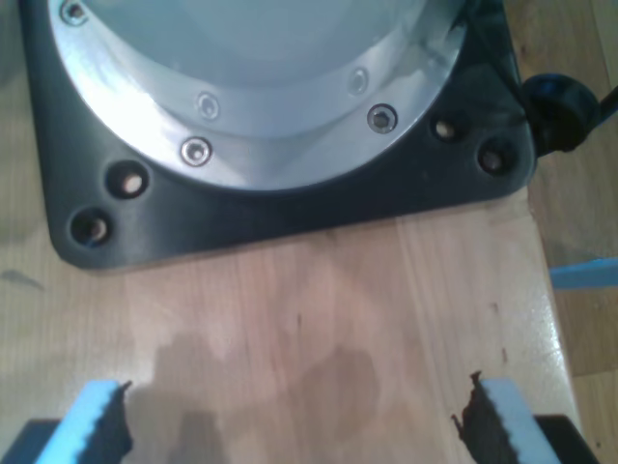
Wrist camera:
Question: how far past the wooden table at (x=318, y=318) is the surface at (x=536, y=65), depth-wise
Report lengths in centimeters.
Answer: 87.5 cm

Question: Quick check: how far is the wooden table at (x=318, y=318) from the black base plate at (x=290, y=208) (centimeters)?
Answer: 3.7 cm

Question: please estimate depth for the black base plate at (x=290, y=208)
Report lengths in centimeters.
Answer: 16.3 cm

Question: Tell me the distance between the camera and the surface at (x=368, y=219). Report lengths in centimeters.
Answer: 17.7 cm

